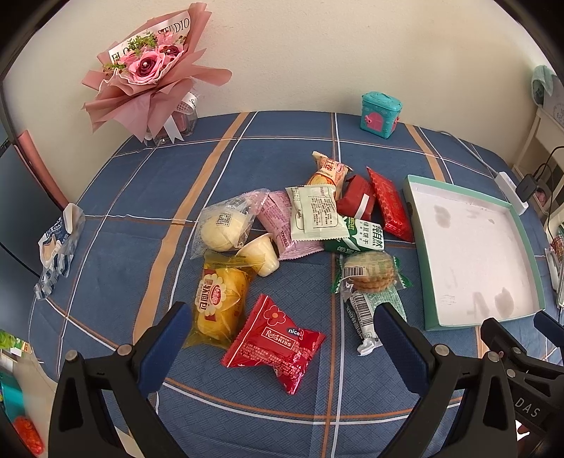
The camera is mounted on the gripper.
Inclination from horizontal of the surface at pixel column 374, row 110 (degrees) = 87
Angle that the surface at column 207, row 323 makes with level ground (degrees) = 26
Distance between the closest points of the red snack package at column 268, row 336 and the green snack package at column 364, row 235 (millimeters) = 90
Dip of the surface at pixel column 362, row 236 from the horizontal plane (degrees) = 6
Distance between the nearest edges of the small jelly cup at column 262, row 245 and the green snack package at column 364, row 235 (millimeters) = 57
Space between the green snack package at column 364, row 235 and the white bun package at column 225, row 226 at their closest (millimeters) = 79
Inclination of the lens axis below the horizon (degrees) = 54
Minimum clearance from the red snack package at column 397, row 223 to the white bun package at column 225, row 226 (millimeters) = 142
